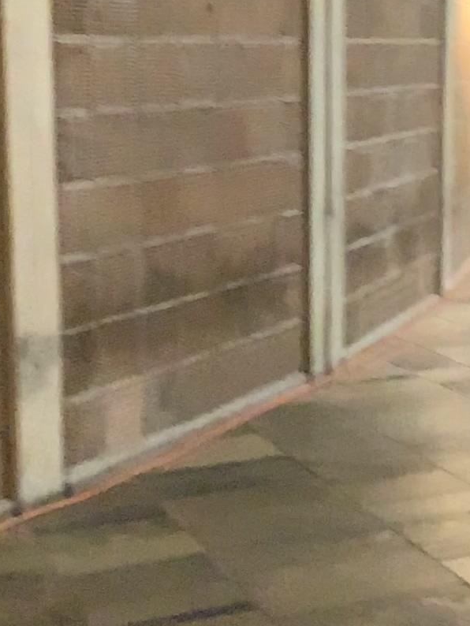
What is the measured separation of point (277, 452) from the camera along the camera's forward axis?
16.0 feet

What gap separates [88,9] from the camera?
4292mm

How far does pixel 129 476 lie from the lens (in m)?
4.61

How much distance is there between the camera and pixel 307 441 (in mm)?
5002

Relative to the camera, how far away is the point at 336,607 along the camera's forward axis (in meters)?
3.50

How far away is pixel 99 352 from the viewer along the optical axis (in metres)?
4.55

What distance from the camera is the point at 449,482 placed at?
14.6ft

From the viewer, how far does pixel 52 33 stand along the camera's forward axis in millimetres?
4152
